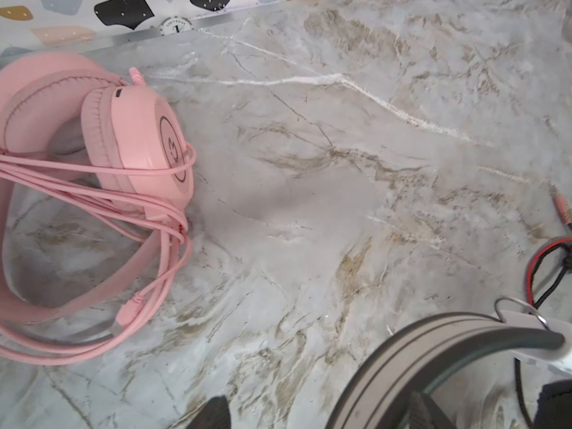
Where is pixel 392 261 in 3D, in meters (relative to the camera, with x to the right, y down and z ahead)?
(0.114, 0.048, 0.305)

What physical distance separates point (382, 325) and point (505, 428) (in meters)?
0.15

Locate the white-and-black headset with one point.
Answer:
[377, 380]

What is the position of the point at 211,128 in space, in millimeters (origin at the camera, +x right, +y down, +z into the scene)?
(-79, -86, 352)

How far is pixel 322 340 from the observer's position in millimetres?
277

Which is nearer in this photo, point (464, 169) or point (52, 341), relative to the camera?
point (52, 341)

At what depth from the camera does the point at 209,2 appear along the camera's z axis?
42.1 cm

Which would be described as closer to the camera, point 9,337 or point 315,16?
point 9,337

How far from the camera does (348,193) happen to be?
13.03 inches

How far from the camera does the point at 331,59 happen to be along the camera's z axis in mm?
393

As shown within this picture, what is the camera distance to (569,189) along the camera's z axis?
1.120 feet

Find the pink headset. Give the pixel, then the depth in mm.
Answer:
[132,133], 237 mm

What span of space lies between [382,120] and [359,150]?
0.05 meters

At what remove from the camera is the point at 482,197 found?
13.14 inches

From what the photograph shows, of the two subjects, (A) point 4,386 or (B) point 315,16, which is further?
(B) point 315,16

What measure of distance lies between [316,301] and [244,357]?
8.1 centimetres

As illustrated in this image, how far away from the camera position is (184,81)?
1.222 feet

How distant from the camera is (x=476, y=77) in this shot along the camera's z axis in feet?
1.29

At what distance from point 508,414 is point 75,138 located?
45.0cm
